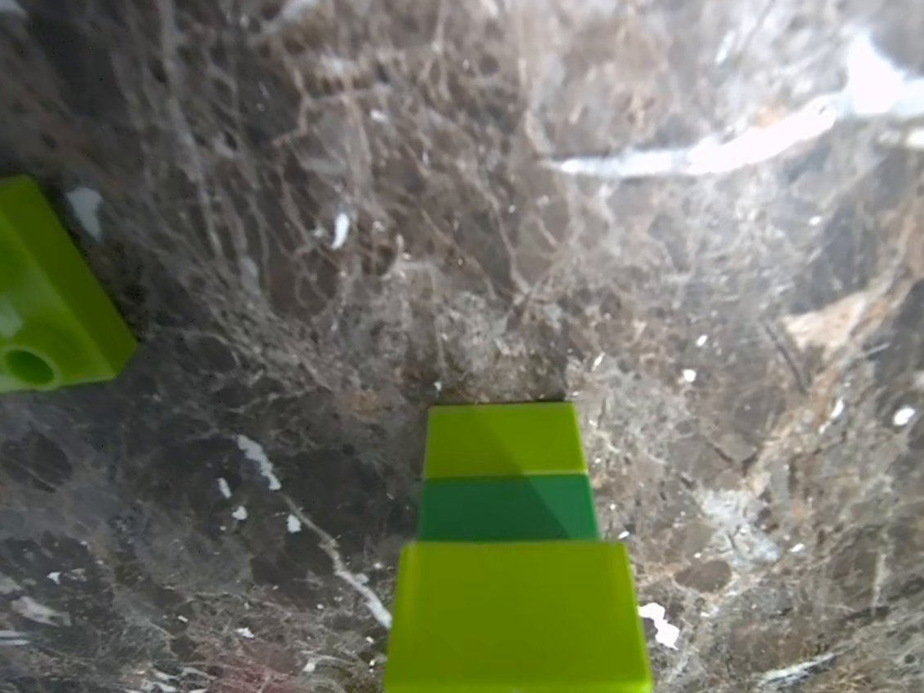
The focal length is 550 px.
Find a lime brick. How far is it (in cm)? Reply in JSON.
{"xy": [486, 440], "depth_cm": 11.1}
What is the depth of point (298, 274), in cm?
9.7
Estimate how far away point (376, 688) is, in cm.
20.7
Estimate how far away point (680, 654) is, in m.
0.20
